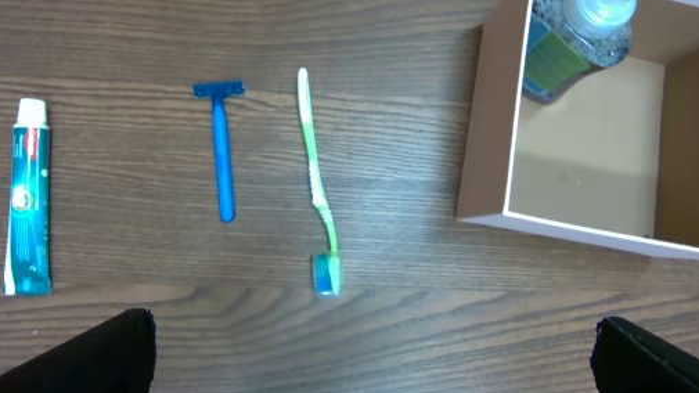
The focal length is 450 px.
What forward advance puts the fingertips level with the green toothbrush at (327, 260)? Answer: 21.7 cm
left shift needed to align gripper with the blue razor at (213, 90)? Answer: yep
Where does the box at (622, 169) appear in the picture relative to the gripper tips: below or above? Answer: above
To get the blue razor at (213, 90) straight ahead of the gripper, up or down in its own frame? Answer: down
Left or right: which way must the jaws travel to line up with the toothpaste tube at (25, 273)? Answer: left
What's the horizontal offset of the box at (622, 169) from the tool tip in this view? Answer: right by 22.5 cm
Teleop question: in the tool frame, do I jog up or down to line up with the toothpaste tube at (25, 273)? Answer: down
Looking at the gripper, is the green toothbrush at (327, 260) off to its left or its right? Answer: left
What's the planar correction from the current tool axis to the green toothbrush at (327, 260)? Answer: left by 3.9 cm, down by 14.6 cm
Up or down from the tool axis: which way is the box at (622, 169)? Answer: down
